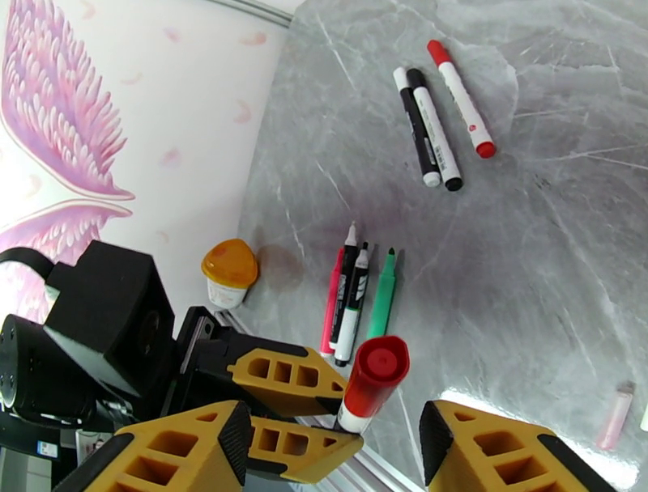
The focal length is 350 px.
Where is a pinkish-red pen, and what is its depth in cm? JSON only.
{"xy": [333, 304], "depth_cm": 37.1}
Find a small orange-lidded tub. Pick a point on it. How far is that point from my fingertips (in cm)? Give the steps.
Where the fingertips would meet: pixel (341, 418), depth ~ 9.0 cm
Small orange-lidded tub: pixel (228, 271), depth ~ 54.2 cm
Ahead = object depth - fingertip depth = 54.2 - 9.0 = 45.2 cm
Right of the fingertips ~ -17.3 cm
Down from the fingertips ~ -1.0 cm
Straight-line distance = sqrt(ahead**2 + right**2 + down**2) = sqrt(45.2**2 + (-17.3)**2 + (-1.0)**2) = 48.4 cm
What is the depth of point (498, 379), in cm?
21.6
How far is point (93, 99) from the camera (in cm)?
52.5
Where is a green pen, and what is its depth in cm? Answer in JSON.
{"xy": [382, 296], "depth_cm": 31.4}
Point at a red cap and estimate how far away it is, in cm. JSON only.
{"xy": [374, 375], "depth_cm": 9.1}
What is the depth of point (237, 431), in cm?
7.9
